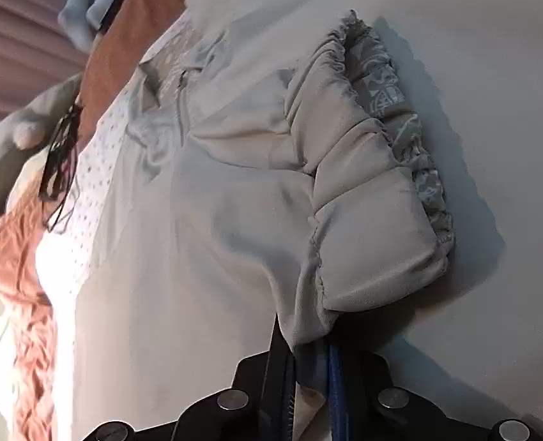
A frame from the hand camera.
### Hey, which is nearer the camera, point (369, 216) or point (476, 432)? Answer in a sentence.
In this photo, of point (369, 216) and point (476, 432), the one closer to the camera is point (476, 432).

### Would point (258, 424) be farther from the viewpoint than point (317, 378)?
No.

### Does point (36, 44) sit beyond the 0.5 metres mark from the camera?
Yes.

### Could you check which is nearer to the camera, point (165, 238) or point (431, 355)? Answer in a sentence.
Between point (165, 238) and point (431, 355), the one more in the foreground is point (431, 355).

### How distant is point (369, 216) from point (317, 378)? Answer in a sentence.
The estimated distance from point (369, 216) to point (317, 378) is 0.045 metres.

